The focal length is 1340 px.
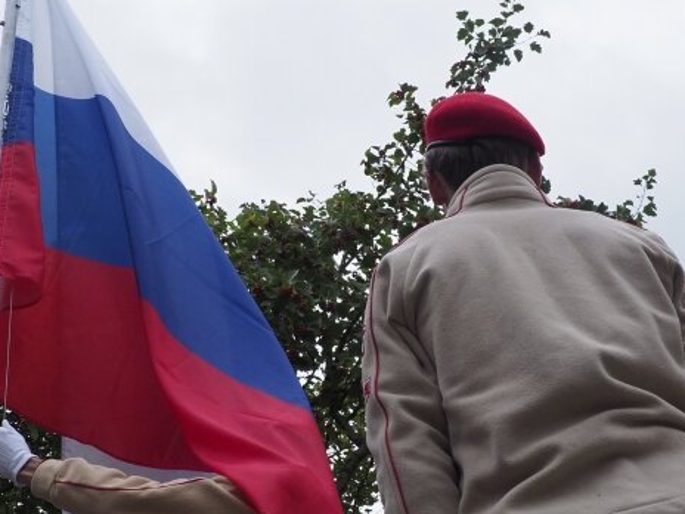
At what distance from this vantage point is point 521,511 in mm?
2518

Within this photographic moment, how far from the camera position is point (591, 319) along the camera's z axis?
281 centimetres

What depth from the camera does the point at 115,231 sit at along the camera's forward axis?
4730 millimetres

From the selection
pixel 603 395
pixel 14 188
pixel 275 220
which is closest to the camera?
pixel 603 395

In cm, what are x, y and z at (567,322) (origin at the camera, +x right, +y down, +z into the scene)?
(46, 14, 278)

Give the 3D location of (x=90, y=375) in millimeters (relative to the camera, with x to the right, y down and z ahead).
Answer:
(-835, 394, 4433)

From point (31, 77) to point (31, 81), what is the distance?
2cm

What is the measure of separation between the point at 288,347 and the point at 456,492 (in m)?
5.52

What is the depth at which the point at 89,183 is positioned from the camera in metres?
4.76

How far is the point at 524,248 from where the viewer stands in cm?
302

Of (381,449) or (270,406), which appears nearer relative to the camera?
(381,449)

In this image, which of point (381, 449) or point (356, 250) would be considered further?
point (356, 250)

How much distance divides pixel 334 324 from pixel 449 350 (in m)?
5.49

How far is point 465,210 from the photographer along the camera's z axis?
3.26m

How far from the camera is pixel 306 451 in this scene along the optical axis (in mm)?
4512

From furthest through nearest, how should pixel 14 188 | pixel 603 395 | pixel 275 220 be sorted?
pixel 275 220 → pixel 14 188 → pixel 603 395

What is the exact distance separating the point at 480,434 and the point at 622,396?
29 cm

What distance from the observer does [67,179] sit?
4.72 metres

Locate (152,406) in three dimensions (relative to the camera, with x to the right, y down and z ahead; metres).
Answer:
(-0.64, 0.51, 4.51)

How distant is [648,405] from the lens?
8.66 feet

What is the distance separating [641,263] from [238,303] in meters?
2.13

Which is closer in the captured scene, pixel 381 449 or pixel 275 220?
pixel 381 449

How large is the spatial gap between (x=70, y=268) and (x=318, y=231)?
4.10m
